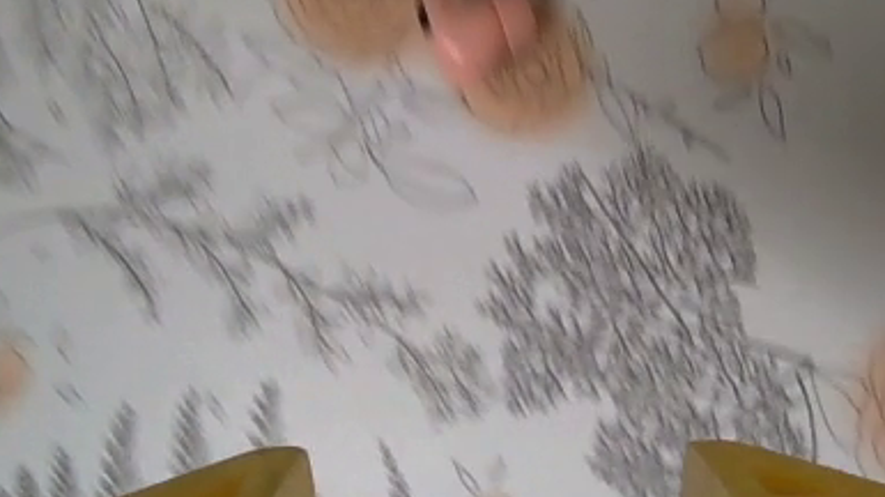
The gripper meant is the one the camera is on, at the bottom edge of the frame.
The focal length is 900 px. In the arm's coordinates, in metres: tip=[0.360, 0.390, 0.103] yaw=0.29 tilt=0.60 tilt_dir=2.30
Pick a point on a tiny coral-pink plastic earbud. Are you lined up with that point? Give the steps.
Tiny coral-pink plastic earbud: pixel (476, 33)
Going straight down, the gripper lands at: (615, 362)
Offset right in the image ≈ -0.024 m
Offset up in the image ≈ 0.066 m
Image right, in the arm's axes = (cos(yaw), sin(yaw)) = (cos(0.29), sin(0.29)) = (0.958, 0.286)
Image up, in the arm's axes = (-sin(yaw), cos(yaw)) = (-0.286, 0.958)
Move = offset right * image right + offset up * image up = -0.024 * (0.958, 0.286) + 0.066 * (-0.286, 0.958) = (-0.042, 0.056) m
Goal = tip + move = (0.360, 0.390) + (-0.042, 0.056) = (0.318, 0.446) m
Distance to move = sqrt((-0.042)^2 + 0.056^2) = 0.070 m
Lined up (within 0.02 m)? 0.070 >= 0.02, so no
